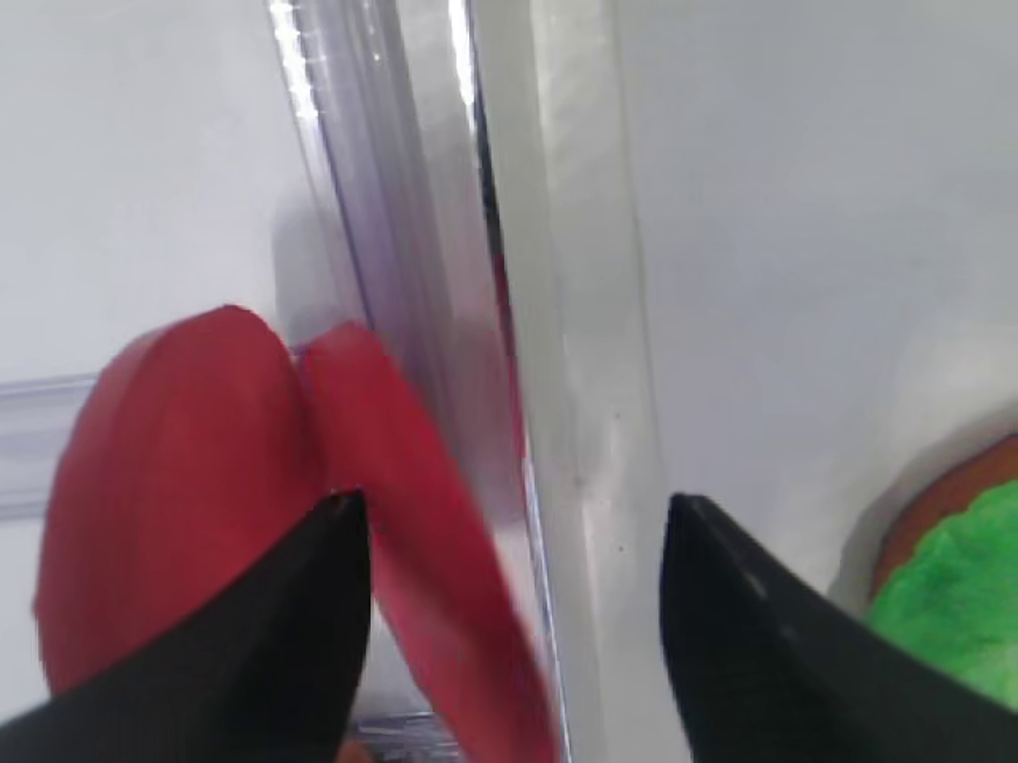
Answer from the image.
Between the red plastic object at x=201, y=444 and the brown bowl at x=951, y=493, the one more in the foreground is the red plastic object.
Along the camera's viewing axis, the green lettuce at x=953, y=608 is 16.2 cm out.
